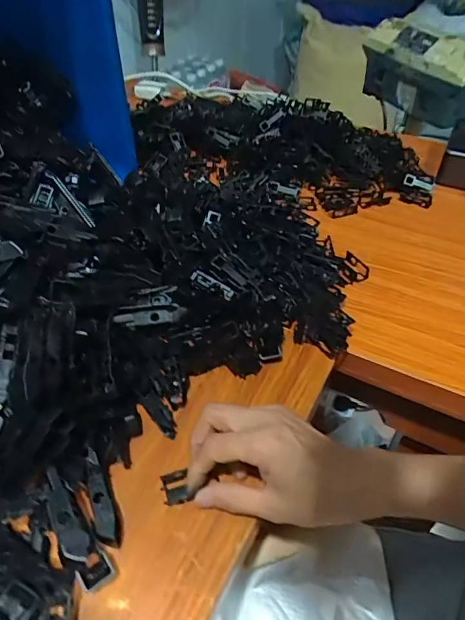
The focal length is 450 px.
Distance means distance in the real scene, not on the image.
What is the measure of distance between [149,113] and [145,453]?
0.534m

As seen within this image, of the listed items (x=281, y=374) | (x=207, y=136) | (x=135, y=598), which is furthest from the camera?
(x=207, y=136)

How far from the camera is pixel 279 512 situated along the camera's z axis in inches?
11.10

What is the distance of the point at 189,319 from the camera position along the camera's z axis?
392 millimetres

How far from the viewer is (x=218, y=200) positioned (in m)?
0.492

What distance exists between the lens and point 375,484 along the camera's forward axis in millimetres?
283

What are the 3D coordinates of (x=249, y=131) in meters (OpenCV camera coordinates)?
(0.025, -0.262, 0.667)

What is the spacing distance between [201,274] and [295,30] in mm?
2098

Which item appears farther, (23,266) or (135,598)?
(23,266)

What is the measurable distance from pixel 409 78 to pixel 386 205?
0.456 metres

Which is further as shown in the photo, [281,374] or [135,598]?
[281,374]

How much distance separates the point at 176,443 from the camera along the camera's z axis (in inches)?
13.41

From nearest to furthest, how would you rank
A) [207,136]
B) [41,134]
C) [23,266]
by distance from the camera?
[23,266] → [41,134] → [207,136]

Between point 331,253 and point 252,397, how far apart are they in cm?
20.7

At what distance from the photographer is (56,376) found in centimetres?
31.1

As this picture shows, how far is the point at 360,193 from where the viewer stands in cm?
59.2

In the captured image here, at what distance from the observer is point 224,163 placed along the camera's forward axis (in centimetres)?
65.0

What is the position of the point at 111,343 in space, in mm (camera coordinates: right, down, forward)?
(-91, 25, 341)

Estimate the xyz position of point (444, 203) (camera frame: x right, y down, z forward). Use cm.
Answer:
(27.1, -13.7, 58.2)

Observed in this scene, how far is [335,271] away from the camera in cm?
47.1

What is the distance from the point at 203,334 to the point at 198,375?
36 mm

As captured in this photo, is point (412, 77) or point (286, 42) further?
point (286, 42)

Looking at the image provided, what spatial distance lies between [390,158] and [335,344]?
36.3 centimetres
